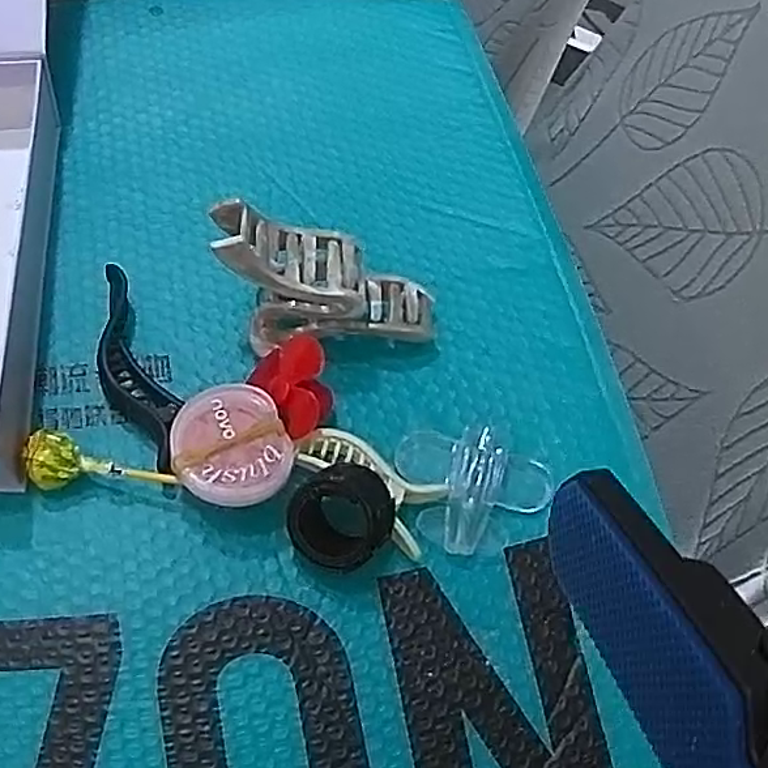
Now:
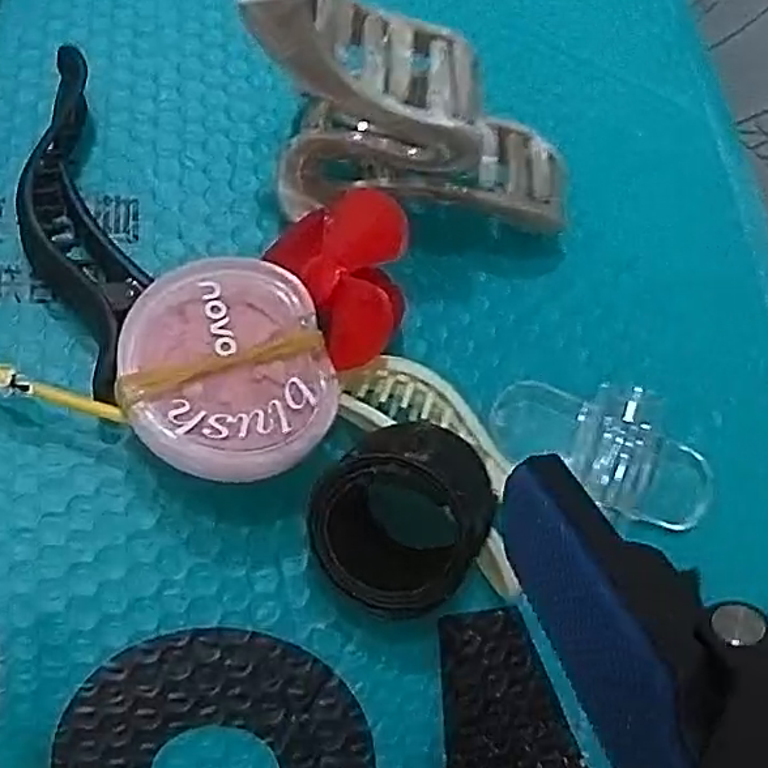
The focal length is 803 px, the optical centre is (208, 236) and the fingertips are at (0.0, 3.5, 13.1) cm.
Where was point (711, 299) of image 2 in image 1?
[550, 362]
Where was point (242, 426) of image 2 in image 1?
[242, 474]
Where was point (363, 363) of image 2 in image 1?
[308, 434]
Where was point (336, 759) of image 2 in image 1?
[326, 668]
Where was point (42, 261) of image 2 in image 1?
[117, 399]
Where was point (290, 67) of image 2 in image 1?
[245, 275]
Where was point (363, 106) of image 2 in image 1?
[290, 290]
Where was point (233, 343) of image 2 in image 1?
[233, 431]
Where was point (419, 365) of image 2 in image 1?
[344, 431]
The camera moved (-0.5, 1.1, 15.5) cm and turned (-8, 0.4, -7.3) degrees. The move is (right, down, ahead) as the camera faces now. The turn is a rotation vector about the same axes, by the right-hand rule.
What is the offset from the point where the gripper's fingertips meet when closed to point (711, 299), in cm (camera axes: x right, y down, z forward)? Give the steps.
In image 1: (550, 362)
Lens distortion: too large to triangulate
Depth by eye ≈ 22.9 cm
Right of the camera ≈ 16.7 cm
Down from the camera ≈ 2.1 cm
Offset = (right, down, depth) − fingertips = (16.7, 2.1, 22.9) − (0.0, 3.5, 13.1) = (16.7, -1.4, 9.8) cm
Would closing now pinch that exact spot? no
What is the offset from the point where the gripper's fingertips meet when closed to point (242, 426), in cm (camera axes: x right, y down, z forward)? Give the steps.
In image 1: (242, 474)
Lens distortion: too large to triangulate
Depth by eye ≈ 17.5 cm
Right of the camera = (x − centre x) × depth ÷ focal length = (242 − 208) × 17.5 ÷ 803 = 0.7 cm
Down from the camera = (y − centre y) × depth ÷ focal length = (426 − 236) × 17.5 ÷ 803 = 4.1 cm
Offset = (right, down, depth) − fingertips = (0.7, 4.1, 17.5) − (0.0, 3.5, 13.1) = (0.7, 0.6, 4.4) cm
Would closing now pinch that exact spot? no
